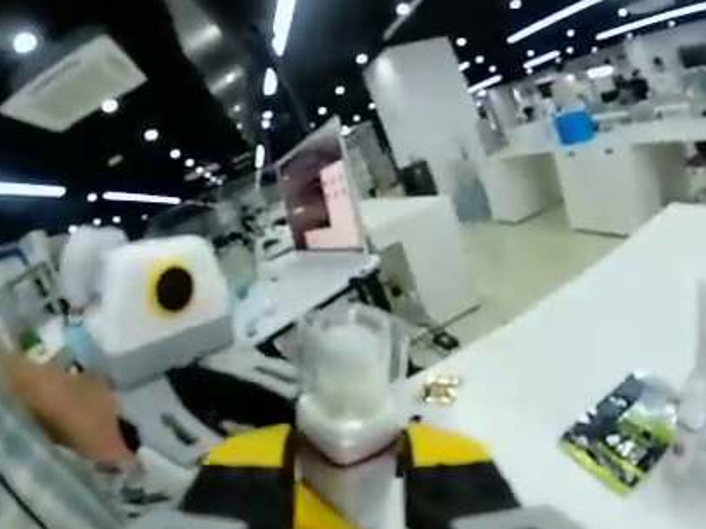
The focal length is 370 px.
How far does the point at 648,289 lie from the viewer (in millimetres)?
478

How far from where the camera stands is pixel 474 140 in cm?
406.6

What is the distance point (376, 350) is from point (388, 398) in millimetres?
17

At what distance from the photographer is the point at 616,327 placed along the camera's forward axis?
1.444ft

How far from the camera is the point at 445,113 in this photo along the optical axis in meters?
4.238

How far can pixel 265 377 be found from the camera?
0.167 m

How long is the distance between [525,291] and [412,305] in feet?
2.451

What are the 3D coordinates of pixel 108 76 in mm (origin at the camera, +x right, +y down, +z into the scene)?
(-1739, -1350, 1887)

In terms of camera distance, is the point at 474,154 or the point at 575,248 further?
the point at 474,154

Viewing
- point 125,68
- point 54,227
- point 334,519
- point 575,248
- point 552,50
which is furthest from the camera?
point 552,50

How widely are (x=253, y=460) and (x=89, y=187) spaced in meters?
6.026

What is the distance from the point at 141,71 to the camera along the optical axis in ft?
6.835

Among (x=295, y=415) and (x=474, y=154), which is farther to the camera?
(x=474, y=154)

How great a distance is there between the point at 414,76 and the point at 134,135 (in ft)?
11.930

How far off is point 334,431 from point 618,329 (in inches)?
21.03

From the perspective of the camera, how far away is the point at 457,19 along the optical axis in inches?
154.79

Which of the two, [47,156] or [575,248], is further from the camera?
[47,156]

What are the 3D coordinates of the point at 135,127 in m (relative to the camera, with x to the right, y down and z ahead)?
(-2.624, -1.681, 3.593)

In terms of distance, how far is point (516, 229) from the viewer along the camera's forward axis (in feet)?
10.935

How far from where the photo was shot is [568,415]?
34.5 centimetres

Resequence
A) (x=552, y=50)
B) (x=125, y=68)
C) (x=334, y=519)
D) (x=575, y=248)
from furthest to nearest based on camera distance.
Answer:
(x=552, y=50) → (x=575, y=248) → (x=125, y=68) → (x=334, y=519)

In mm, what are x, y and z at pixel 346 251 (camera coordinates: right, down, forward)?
(-11, -23, 643)

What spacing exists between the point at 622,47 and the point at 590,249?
4.293m
